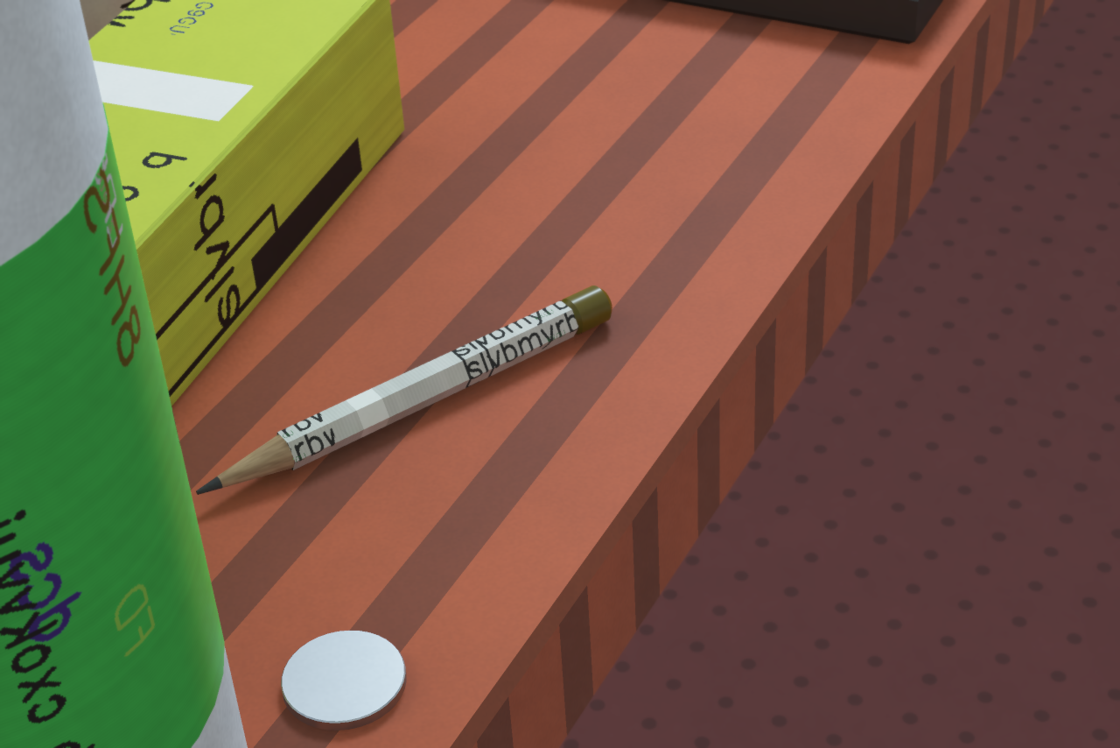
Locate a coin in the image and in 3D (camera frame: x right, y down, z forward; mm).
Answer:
(343,680), at (-33, 46, 287)

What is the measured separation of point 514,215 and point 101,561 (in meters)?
0.197

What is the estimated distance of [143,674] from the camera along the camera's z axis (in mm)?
214

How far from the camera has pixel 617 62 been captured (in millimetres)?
436

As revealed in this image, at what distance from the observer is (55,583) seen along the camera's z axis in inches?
7.77

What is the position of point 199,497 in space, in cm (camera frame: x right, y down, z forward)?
(-6.1, 2.1, 32.4)

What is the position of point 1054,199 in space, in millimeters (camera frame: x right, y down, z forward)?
(512, -181, 1977)

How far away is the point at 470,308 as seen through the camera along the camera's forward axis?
364 mm

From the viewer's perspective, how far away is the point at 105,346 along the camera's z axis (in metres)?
0.193

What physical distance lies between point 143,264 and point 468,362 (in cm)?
5.9

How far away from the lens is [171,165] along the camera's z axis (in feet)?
1.120

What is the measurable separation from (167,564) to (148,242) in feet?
0.400

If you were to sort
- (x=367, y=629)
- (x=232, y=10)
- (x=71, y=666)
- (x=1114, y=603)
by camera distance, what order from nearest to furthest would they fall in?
(x=71, y=666) < (x=367, y=629) < (x=232, y=10) < (x=1114, y=603)

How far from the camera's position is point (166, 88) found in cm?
36.4

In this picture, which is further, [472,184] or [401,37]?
[401,37]

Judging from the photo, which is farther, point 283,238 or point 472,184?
point 472,184

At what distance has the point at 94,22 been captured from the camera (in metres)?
0.441
